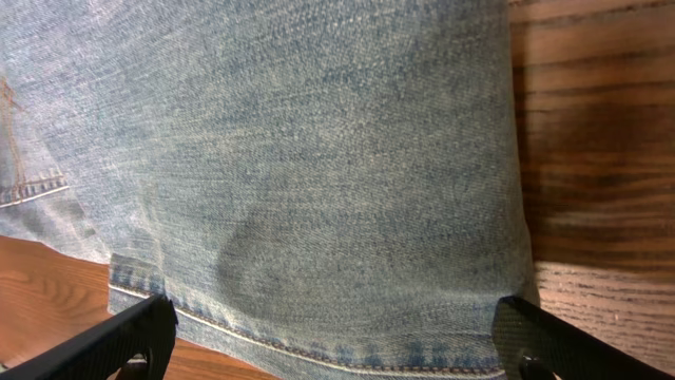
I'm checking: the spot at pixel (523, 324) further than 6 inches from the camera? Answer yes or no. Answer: no
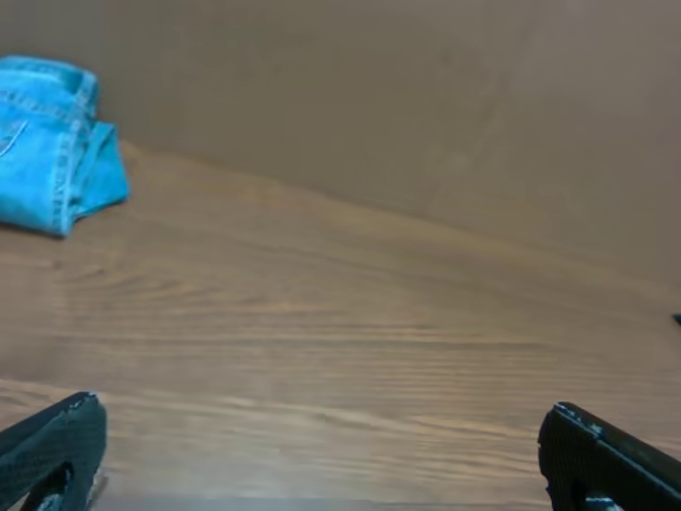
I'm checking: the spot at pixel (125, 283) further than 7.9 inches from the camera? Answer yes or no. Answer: yes
